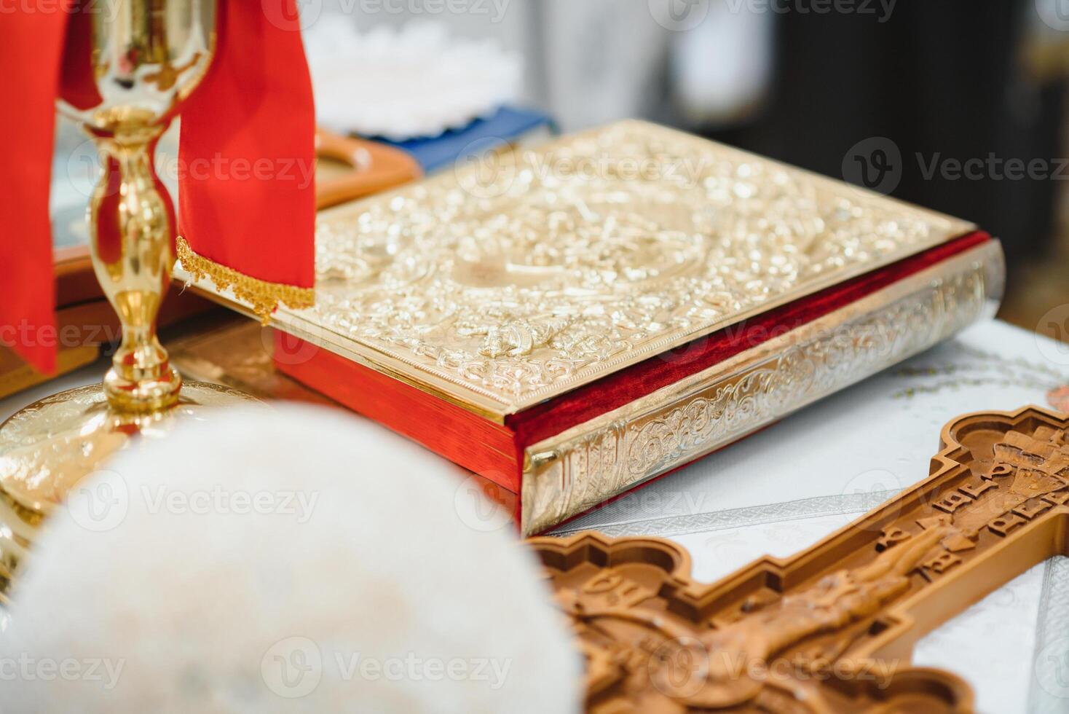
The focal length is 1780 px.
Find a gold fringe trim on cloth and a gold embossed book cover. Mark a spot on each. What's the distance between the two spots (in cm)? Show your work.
Gold fringe trim on cloth: pixel (245, 284), depth: about 69.7 cm
Gold embossed book cover: pixel (622, 307), depth: about 76.2 cm
Difference across the image: about 15.1 cm
Depth difference = 76.2 - 69.7 = 6.5 cm
Straight-line distance = sqrt(difference across the image^2 + depth difference^2) = sqrt(15.1^2 + 6.5^2) = 16.4 cm
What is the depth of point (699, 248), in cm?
83.2
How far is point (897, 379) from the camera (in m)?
0.841
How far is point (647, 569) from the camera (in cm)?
64.9
